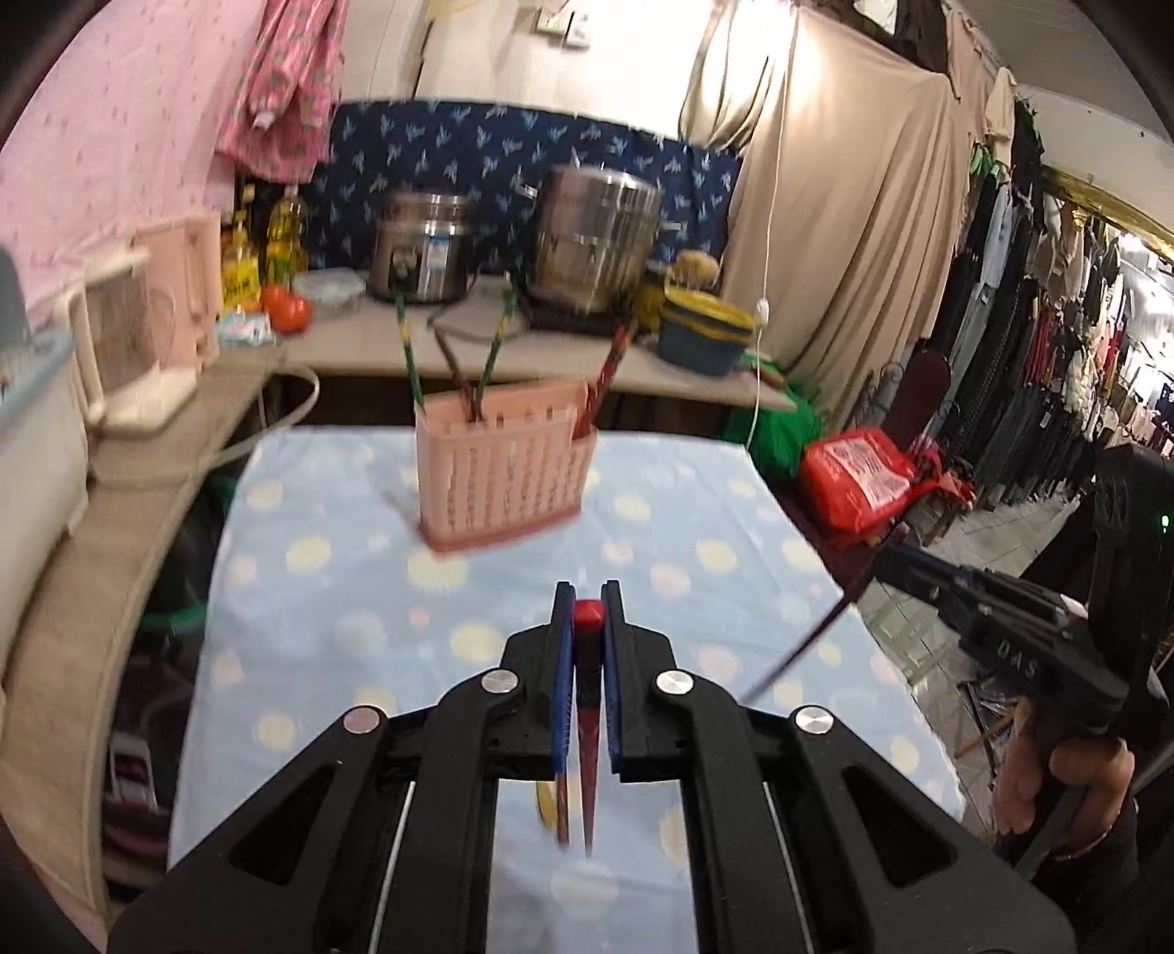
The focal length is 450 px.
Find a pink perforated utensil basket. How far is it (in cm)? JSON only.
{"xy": [503, 478], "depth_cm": 42.5}
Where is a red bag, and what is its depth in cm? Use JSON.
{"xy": [858, 481], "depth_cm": 105.8}
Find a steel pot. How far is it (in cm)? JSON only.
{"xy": [425, 230], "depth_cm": 81.7}
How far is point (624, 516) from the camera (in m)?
0.551
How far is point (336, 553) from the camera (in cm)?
40.4
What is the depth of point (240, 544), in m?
0.371
